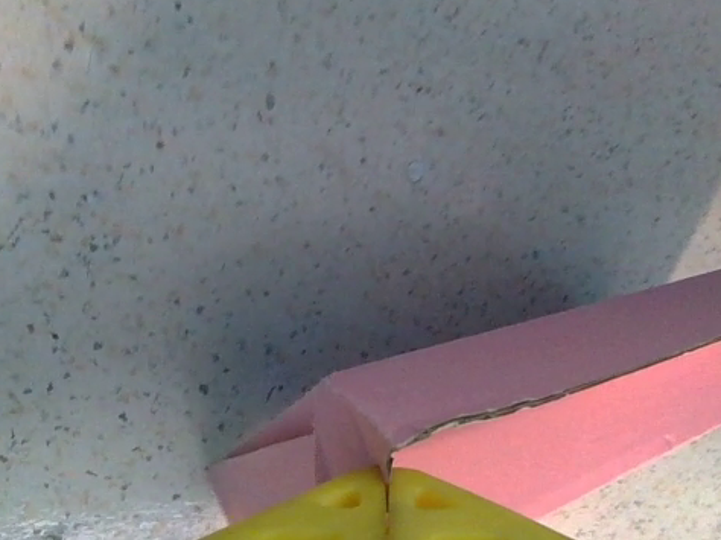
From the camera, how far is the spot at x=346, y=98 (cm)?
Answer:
~22.5 centimetres
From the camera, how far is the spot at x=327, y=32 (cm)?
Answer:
~22.0 centimetres
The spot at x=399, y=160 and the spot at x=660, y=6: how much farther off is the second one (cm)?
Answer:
~5.2 centimetres
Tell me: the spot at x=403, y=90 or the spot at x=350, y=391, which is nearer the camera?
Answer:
the spot at x=350, y=391
